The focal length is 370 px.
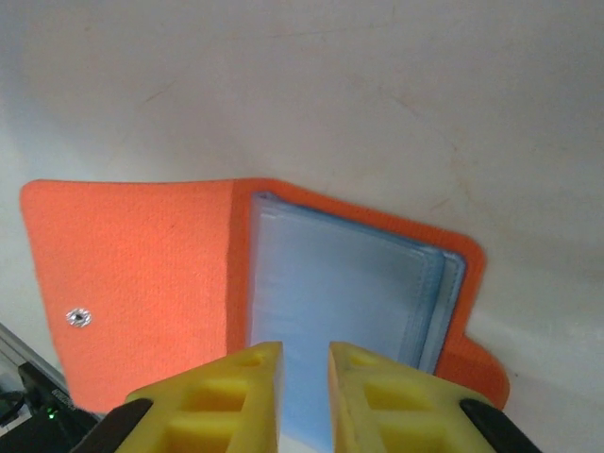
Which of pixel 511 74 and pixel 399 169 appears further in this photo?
pixel 399 169

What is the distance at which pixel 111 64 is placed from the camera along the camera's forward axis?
0.527ft

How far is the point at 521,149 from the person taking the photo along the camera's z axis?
0.085 meters

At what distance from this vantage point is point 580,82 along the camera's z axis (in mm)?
75

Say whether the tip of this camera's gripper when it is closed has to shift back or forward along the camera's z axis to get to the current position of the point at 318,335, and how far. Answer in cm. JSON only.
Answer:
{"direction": "forward", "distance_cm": 3.9}

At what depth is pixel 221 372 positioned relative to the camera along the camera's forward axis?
0.242 ft

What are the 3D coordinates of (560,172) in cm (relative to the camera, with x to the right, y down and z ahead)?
(5.8, -1.2, 8.2)

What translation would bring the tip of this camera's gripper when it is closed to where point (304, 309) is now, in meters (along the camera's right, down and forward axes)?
(0.000, -0.004, 0.039)

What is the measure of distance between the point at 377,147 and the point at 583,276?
0.194 feet

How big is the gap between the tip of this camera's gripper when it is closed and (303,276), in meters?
0.039

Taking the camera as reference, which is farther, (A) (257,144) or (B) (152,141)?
(B) (152,141)

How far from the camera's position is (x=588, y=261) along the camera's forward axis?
3.31 inches

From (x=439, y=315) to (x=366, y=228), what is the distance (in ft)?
0.107

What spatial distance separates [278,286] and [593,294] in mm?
91

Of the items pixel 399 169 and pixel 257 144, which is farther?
pixel 257 144

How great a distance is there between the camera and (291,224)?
0.126m

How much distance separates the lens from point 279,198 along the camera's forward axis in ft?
0.425

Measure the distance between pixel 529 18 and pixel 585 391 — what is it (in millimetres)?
90

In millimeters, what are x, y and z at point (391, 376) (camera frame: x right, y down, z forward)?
(18, 29, 72)

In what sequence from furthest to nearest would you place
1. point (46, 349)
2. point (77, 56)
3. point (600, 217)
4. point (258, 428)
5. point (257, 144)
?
point (46, 349) > point (77, 56) > point (257, 144) > point (600, 217) > point (258, 428)

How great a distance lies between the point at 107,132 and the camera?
179 millimetres

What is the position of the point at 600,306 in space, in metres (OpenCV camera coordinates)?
(0.070, 0.019, 0.085)

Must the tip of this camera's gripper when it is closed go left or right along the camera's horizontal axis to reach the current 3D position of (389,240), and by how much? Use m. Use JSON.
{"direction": "right", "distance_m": 0.025}

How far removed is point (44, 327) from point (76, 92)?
0.820ft

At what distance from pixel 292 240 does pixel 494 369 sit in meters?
0.072

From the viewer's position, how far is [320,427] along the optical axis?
0.490 ft

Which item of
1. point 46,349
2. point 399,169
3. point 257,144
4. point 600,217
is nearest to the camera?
point 600,217
